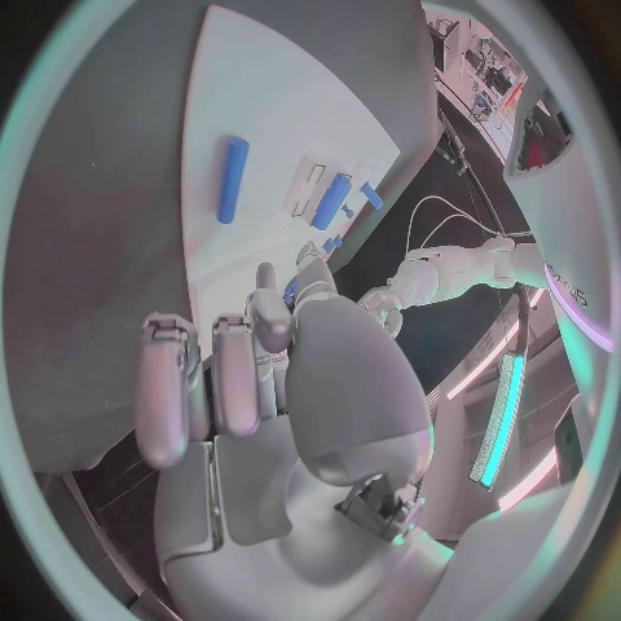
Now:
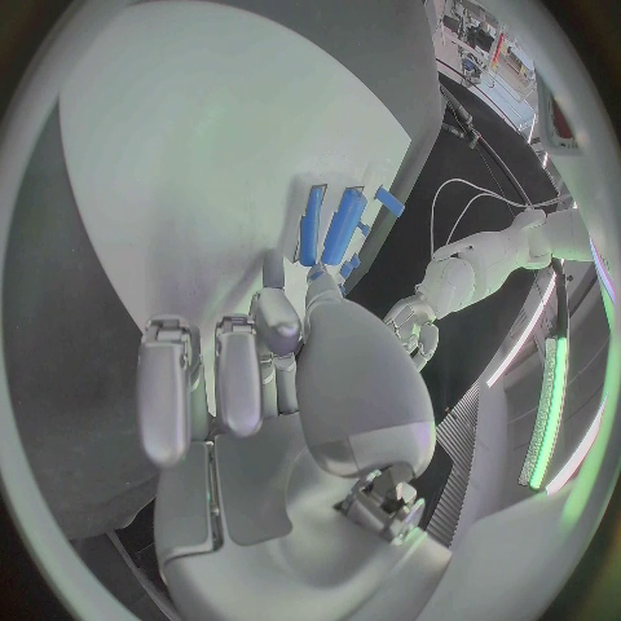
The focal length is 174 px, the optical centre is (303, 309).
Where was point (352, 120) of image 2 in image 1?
[351, 127]
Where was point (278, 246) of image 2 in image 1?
[282, 200]
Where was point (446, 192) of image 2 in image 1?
[427, 205]
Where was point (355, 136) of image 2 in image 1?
[351, 138]
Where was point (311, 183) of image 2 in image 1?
[315, 162]
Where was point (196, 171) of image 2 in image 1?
[254, 131]
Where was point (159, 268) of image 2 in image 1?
[213, 181]
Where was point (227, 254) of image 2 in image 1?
[252, 191]
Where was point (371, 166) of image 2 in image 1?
[361, 164]
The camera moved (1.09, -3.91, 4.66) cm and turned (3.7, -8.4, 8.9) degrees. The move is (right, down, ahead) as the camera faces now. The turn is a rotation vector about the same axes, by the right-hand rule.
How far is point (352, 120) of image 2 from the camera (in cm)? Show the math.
In image 1: (351, 127)
Lens distortion: too large to triangulate
Estimated depth ≈ 9.9 cm
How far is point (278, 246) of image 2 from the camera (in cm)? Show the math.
In image 1: (282, 200)
Lens distortion: too large to triangulate
Estimated depth ≈ 13.1 cm
